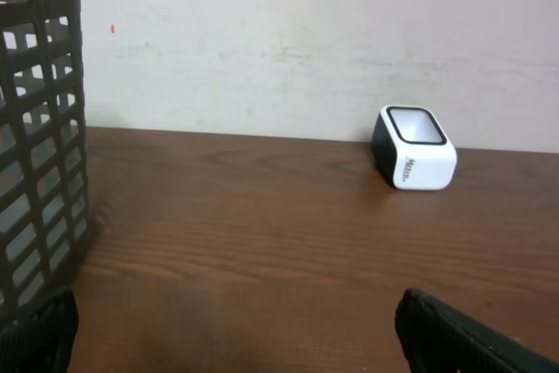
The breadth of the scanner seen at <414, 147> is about 0.116 m.
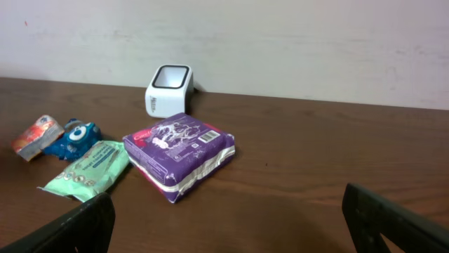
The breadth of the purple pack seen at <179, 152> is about 0.118 m.
